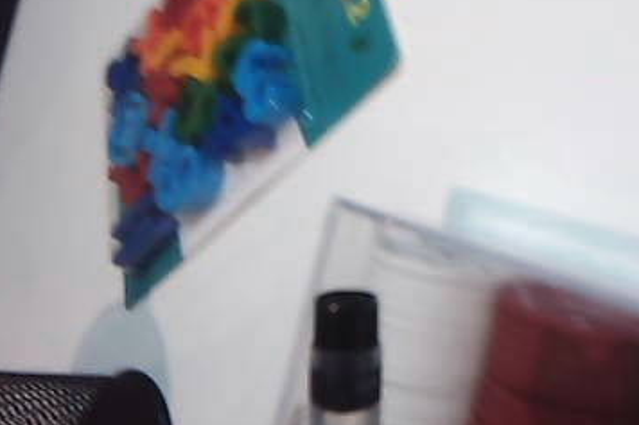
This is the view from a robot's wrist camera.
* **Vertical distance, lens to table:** 15.9cm
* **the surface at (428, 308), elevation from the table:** 3.6cm
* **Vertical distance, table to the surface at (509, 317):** 3.8cm
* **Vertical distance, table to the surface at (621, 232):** 0.0cm
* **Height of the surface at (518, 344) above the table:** 3.9cm
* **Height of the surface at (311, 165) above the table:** 0.0cm
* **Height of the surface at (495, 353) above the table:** 3.7cm
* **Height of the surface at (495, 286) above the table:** 3.3cm
